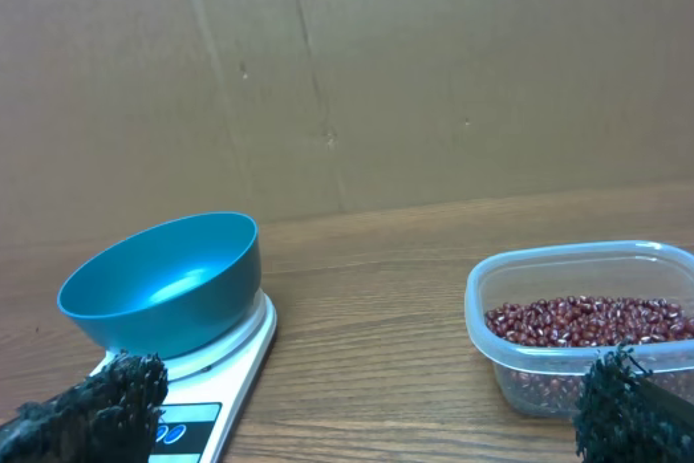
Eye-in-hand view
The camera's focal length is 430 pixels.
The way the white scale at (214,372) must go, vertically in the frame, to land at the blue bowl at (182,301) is up.
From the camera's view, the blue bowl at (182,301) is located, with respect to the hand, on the left.
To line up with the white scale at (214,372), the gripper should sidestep left.
